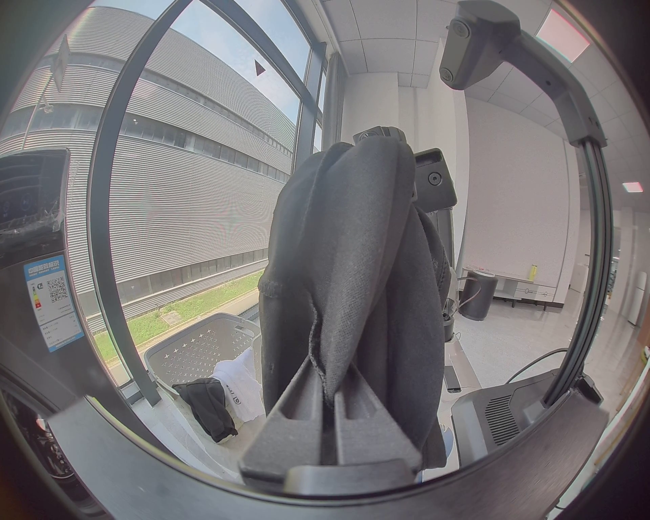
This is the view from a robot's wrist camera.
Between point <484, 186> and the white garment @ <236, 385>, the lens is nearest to the white garment @ <236, 385>.
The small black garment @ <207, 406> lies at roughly 29 centimeters from the camera.
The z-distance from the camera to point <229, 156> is 81 centimeters.
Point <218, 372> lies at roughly 38 centimeters from the camera.
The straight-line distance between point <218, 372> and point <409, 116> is 285 centimeters.
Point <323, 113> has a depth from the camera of 151 centimeters.
